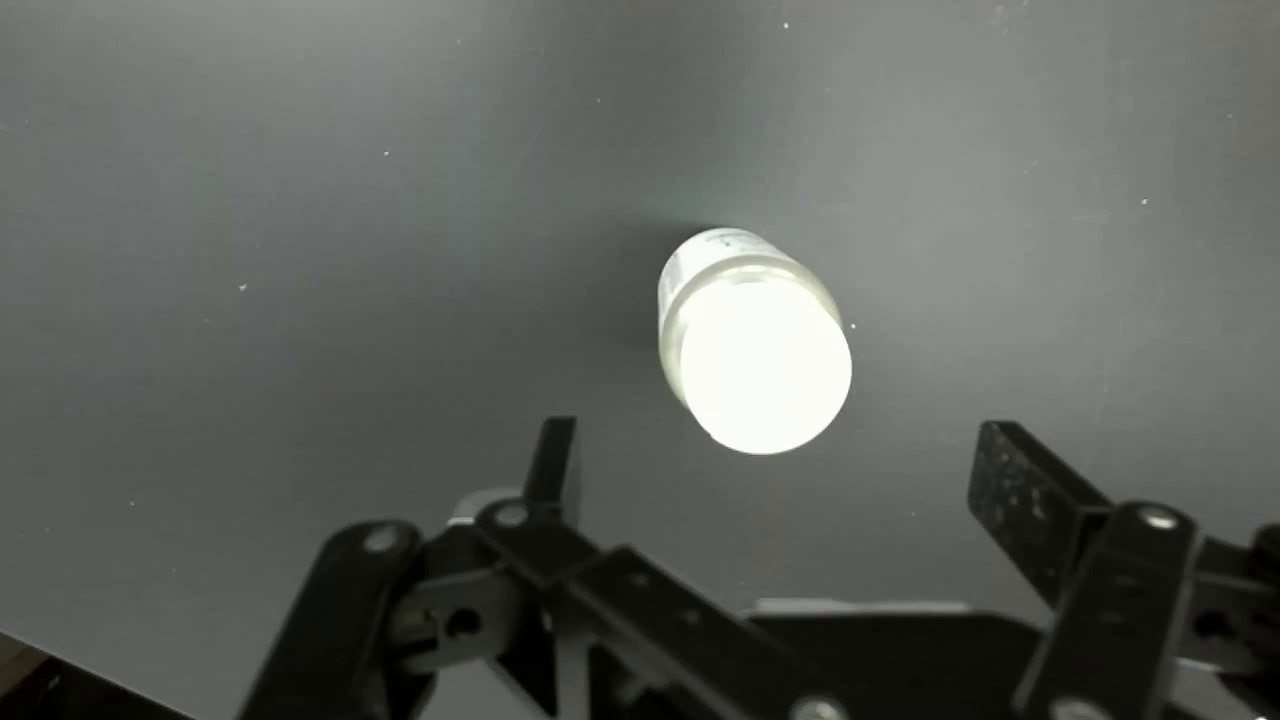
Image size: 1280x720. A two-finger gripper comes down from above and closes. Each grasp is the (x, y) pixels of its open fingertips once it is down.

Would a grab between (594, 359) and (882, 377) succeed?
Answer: Yes

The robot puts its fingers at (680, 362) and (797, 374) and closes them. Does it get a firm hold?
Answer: No

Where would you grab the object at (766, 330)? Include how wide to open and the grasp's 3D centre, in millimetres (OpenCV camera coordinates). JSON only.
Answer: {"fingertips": [[635, 389], [863, 274]], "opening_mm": 71, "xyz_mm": [29, -8, 206]}

